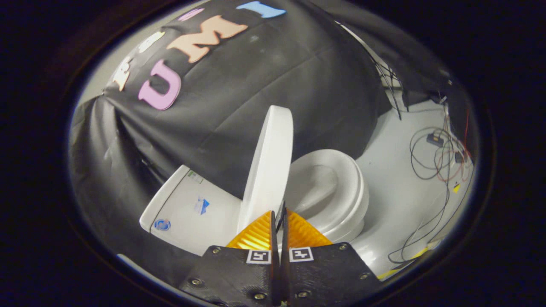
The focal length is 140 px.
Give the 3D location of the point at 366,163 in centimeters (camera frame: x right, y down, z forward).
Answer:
(52.7, 2.9, 70.3)

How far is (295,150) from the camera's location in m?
0.746

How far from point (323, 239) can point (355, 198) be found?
0.226 metres

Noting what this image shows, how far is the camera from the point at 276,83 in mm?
560

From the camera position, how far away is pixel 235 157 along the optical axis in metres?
0.765

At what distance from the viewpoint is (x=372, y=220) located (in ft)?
1.423

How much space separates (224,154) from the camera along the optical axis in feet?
2.466

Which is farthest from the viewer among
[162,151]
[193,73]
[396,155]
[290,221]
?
[162,151]

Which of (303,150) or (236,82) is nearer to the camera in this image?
(236,82)

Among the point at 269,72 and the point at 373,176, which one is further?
the point at 373,176

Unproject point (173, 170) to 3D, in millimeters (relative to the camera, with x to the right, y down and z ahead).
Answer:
(-595, 74, 648)

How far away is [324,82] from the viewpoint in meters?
0.548

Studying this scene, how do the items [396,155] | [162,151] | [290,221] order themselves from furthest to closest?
[162,151] > [396,155] > [290,221]

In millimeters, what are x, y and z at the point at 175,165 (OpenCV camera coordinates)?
(-598, 44, 666)

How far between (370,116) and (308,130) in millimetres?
437

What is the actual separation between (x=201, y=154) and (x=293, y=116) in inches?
22.55

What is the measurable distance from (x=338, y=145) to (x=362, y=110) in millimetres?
278

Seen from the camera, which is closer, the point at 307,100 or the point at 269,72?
the point at 269,72

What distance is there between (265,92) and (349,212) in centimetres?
62.5

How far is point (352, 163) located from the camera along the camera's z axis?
1.012ft

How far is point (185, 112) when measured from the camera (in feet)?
1.954

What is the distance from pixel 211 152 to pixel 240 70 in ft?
1.727

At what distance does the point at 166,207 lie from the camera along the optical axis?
28.4 centimetres
